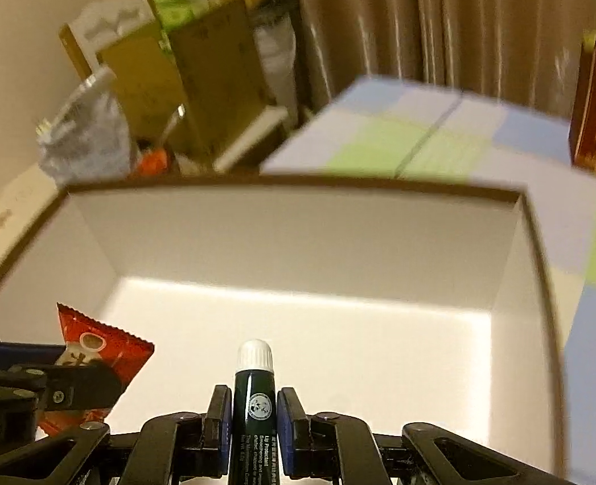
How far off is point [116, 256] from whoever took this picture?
36.2 cm.
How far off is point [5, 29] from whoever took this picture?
115.0 cm.
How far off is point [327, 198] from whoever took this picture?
26.5 cm.
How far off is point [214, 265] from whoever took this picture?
33.9 cm.
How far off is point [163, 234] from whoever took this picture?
32.7 cm.
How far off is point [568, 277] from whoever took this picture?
31.4 cm.
